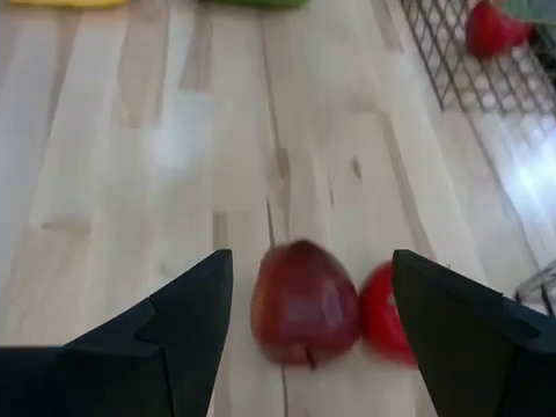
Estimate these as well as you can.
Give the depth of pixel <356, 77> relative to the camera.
Pixel <356, 77> has a depth from the camera of 39.8 cm.
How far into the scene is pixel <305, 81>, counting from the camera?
Looking through the camera, pixel <305, 81> is about 38.4 cm away.
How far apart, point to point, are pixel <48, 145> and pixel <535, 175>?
The straight-line distance between pixel <48, 145> and pixel <535, 175> is 44.7 cm.
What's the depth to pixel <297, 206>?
The estimated depth of pixel <297, 206> from the camera is 31.1 cm.
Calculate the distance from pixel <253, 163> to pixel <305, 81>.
The distance of pixel <253, 163> from pixel <305, 81> is about 11.9 cm.
